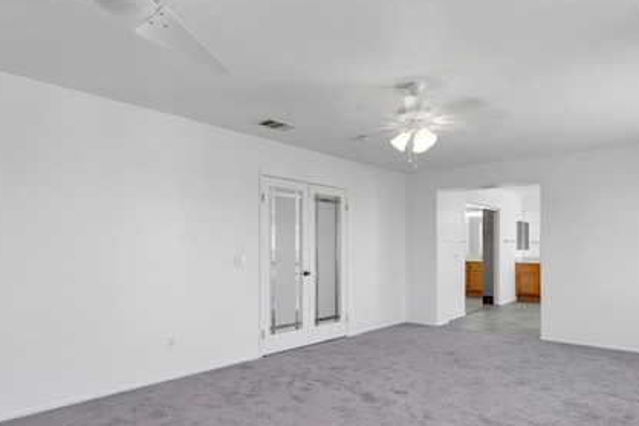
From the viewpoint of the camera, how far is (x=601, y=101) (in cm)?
391

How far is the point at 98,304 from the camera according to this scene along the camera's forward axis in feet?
12.1

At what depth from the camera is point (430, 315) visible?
707 centimetres

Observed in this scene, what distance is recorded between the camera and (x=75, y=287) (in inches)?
140

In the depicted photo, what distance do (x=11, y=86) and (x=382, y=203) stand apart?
498cm

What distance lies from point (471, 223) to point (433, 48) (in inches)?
352

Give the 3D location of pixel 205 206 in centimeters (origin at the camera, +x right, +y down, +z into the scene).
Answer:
(-118, -5, 457)

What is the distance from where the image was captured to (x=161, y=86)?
3.57 meters

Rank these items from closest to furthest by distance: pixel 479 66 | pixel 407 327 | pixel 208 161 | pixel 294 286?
pixel 479 66 < pixel 208 161 < pixel 294 286 < pixel 407 327

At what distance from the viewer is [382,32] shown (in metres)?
2.67

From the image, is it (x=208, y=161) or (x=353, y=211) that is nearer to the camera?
(x=208, y=161)

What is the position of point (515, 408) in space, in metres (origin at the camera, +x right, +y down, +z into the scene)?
(1.54, 1.54, 3.44)

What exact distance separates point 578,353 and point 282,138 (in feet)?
14.1

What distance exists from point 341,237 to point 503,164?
2554mm

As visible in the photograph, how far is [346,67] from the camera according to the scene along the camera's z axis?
3175 millimetres

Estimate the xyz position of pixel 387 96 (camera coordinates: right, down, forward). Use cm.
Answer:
(55, -94, 374)

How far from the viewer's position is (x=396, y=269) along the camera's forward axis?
7193 millimetres

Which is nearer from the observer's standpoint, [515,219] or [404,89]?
[404,89]

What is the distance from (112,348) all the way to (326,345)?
2712 millimetres

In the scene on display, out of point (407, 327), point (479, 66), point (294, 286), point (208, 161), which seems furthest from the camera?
point (407, 327)

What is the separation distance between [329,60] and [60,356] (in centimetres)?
306

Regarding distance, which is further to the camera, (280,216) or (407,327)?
(407,327)

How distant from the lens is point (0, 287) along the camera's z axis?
316 cm
